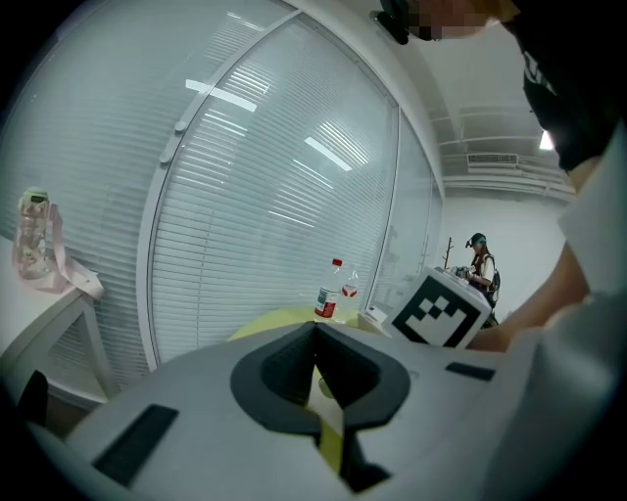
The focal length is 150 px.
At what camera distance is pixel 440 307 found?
0.09m

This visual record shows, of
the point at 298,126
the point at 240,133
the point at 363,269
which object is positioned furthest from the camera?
the point at 363,269

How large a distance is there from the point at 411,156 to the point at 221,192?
5.123 ft

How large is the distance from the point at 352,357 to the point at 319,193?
61.1cm

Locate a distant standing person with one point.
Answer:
(479,269)

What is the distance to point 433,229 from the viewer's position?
1.83 m

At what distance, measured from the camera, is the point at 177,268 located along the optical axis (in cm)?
34.5

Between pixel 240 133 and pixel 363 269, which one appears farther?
pixel 363 269

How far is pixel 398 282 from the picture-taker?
3.995 feet

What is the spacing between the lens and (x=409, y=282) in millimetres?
1453

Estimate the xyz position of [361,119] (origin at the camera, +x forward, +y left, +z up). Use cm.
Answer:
(66.1, -26.8, 75.1)

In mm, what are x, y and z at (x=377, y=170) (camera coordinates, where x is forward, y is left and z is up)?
(802, -389, 491)

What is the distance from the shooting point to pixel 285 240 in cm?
54.9

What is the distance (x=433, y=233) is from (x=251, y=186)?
96.75 inches

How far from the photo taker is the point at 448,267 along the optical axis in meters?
2.09

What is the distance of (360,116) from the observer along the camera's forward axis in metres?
0.65

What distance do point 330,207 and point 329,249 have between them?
0.623 ft

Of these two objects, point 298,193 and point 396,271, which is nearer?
point 298,193
